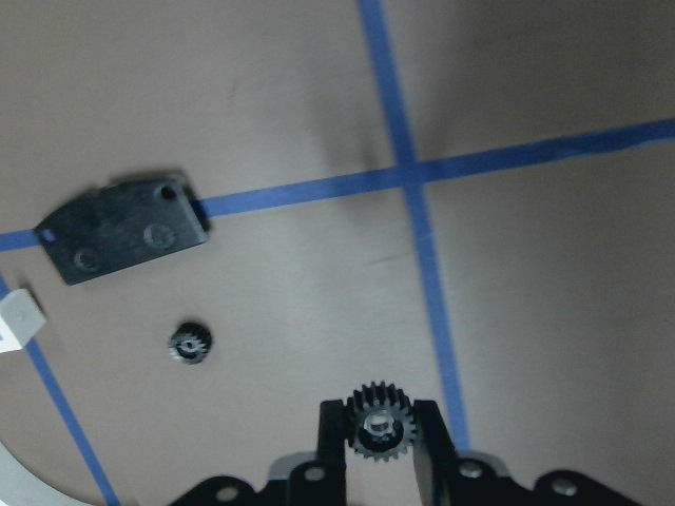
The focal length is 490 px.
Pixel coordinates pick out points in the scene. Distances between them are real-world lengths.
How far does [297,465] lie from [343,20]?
171 millimetres

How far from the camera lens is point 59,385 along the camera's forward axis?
0.989ft

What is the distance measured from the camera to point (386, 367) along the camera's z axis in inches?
10.53

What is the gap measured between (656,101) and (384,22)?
0.12m

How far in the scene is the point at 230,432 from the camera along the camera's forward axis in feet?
0.98

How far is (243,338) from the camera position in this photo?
27.1 centimetres

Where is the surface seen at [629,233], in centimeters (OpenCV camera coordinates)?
(13.2, -1.0, 22.3)

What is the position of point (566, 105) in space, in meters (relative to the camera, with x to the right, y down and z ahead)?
(0.095, -0.063, 0.205)

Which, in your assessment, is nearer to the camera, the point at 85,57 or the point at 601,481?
the point at 85,57

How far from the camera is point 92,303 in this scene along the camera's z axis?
274 millimetres

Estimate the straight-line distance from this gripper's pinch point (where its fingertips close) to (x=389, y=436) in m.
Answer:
0.02

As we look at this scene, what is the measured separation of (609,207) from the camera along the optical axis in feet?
0.72

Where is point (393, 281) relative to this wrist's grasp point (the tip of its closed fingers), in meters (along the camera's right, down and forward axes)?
(0.015, -0.044, 0.086)

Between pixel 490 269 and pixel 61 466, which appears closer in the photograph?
pixel 490 269

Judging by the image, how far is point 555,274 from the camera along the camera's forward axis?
9.25 inches

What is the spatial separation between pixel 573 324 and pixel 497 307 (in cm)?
3.8

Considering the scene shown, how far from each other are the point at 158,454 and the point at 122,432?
27 millimetres

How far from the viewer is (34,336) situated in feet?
0.95

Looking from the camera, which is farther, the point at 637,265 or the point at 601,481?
the point at 601,481

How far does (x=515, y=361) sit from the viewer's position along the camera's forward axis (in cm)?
25.6

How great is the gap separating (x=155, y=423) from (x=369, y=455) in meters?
0.23

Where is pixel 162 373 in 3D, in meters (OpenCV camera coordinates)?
(-0.104, 0.070, 0.288)

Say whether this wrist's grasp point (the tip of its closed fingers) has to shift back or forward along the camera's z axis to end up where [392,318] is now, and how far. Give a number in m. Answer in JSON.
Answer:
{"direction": "forward", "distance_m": 0.095}

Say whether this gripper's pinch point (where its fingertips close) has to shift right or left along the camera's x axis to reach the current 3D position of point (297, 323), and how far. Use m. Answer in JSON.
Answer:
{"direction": "left", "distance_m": 0.035}

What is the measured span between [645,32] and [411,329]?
165mm

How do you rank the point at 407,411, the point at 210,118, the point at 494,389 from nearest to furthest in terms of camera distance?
the point at 407,411, the point at 210,118, the point at 494,389

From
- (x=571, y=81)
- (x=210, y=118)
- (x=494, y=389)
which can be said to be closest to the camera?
(x=571, y=81)
